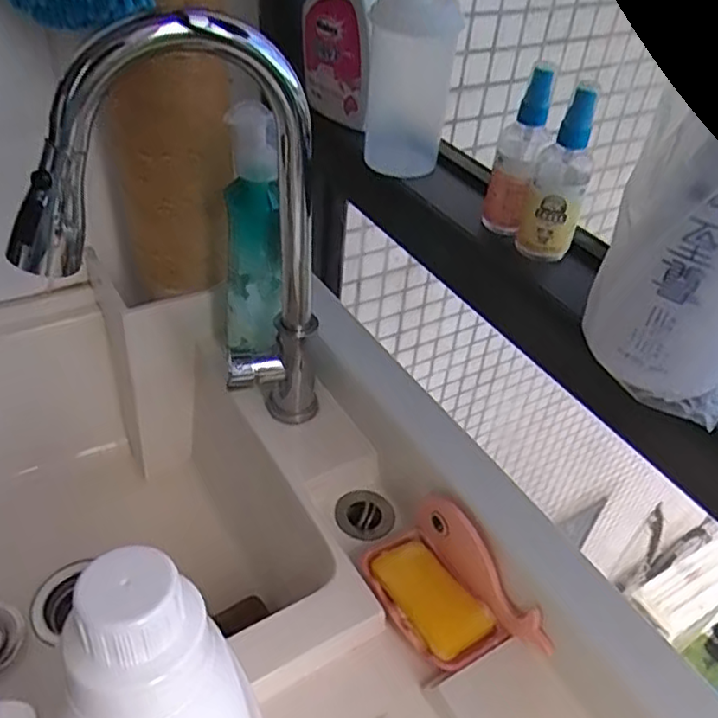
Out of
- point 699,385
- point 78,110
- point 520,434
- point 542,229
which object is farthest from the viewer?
point 520,434

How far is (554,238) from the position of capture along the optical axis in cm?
51.3

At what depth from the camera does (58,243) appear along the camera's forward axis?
0.512 m

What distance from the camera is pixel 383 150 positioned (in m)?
0.634

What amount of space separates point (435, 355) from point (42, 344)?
78.7 cm

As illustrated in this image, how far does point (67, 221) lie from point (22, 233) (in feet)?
0.150

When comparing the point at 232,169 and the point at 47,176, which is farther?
the point at 232,169

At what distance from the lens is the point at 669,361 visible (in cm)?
39.7

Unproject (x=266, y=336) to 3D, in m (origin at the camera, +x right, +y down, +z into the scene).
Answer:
(-0.095, -0.024, 0.672)

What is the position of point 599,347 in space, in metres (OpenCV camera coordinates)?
(0.158, -0.008, 0.429)

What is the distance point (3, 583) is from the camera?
34.83 inches

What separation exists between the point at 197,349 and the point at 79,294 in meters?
0.169

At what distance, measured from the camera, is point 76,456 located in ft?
2.861

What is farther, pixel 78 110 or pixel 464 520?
pixel 464 520

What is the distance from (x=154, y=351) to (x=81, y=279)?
0.456ft

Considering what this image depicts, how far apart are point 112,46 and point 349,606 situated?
1.481 ft

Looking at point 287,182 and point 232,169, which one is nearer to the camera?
point 287,182

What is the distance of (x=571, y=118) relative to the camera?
47.1cm

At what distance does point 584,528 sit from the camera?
258.7 cm

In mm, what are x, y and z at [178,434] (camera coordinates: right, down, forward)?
(-242, 101, 878)

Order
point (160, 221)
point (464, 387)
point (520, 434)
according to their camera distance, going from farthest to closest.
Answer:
point (520, 434)
point (464, 387)
point (160, 221)

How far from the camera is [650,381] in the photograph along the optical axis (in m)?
0.408

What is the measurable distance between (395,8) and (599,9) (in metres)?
0.666
